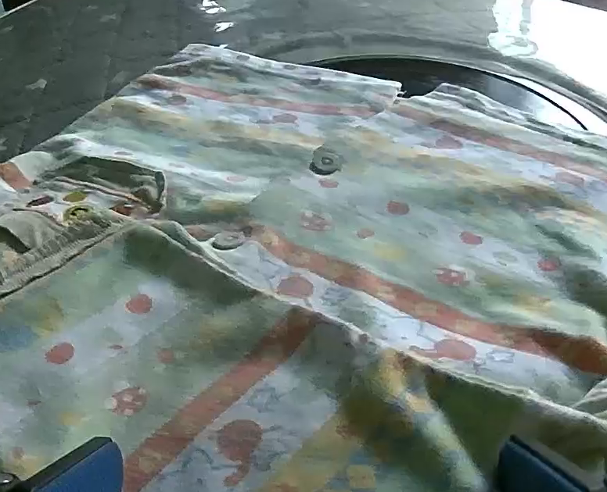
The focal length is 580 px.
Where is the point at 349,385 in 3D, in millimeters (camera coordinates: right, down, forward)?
(13, 40, 164)

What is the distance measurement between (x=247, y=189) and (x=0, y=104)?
0.845ft

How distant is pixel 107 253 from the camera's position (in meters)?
0.211

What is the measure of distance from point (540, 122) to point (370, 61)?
129mm

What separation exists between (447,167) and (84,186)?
176mm

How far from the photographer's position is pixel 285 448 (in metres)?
0.153

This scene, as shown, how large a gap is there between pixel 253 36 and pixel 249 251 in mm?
268

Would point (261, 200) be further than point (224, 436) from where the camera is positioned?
Yes

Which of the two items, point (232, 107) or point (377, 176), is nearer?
point (377, 176)

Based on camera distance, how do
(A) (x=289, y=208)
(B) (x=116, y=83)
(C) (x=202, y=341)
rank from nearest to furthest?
(C) (x=202, y=341) < (A) (x=289, y=208) < (B) (x=116, y=83)

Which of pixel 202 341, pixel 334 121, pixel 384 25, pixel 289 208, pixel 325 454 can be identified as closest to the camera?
pixel 325 454

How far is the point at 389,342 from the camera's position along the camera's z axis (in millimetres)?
189

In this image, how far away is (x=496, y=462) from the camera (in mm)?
139

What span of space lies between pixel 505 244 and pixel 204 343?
0.127m

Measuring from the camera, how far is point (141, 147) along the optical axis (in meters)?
0.306

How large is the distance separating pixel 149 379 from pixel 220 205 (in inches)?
3.92

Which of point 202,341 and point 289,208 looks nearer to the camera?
point 202,341

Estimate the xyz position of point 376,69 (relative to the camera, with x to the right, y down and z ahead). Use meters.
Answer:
(0.048, -0.117, 0.370)

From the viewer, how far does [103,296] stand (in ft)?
0.640

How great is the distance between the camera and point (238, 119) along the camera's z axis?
327mm

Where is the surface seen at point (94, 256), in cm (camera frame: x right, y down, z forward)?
(-7.9, 0.3, 21.0)

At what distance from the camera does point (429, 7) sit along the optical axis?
0.473m

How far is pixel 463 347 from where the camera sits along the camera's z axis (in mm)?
185
